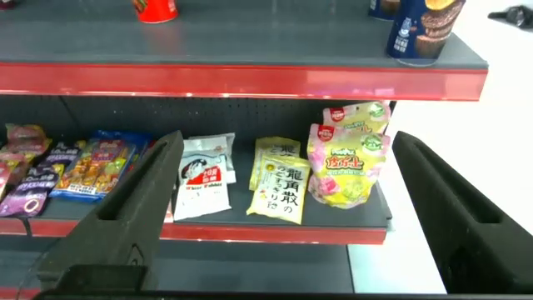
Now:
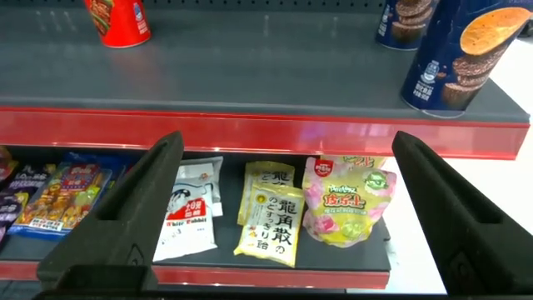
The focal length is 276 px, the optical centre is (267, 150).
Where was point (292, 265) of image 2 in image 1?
[299, 222]
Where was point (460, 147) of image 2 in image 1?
[434, 91]
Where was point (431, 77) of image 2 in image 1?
[406, 31]
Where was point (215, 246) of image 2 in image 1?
[229, 207]
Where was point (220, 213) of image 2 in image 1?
[233, 180]
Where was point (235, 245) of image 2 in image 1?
[247, 206]
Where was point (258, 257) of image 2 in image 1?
[268, 216]
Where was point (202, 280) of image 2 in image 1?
[217, 236]
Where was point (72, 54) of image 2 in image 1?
[115, 28]
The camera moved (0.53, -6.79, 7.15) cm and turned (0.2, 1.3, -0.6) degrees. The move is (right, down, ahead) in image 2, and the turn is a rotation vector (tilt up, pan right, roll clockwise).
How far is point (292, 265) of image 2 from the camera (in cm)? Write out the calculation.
In image 1: (299, 222)
Lens distortion: small
With the camera's turn undone = (299, 222) rotated by (-0.2, -1.3, 0.6) degrees = (292, 223)
Shift in y = 223 - 265 = -42 px
Pixels from centre = 223 - 150 = 73 px
Depth = (focal length · move down - pixels from centre · move ahead) / shift = (276 · (-6.79) - 73 · 7.15) / (-42) = (-1874.04 - 521.95) / (-42) = -2395.99 / (-42) = 57.0 cm
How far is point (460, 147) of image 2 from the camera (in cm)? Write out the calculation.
In image 1: (434, 91)
Lens distortion: small
With the camera's turn undone = (434, 91) rotated by (-0.2, -1.3, 0.6) degrees = (426, 94)
Shift in y = 94 - 147 = -53 px
Pixels from centre = 94 - 150 = -56 px
Depth = (focal length · move down - pixels from centre · move ahead) / shift = (276 · (-6.79) - (-56) · 7.15) / (-53) = (-1874.04 - (-400.4)) / (-53) = -1473.64 / (-53) = 27.8 cm
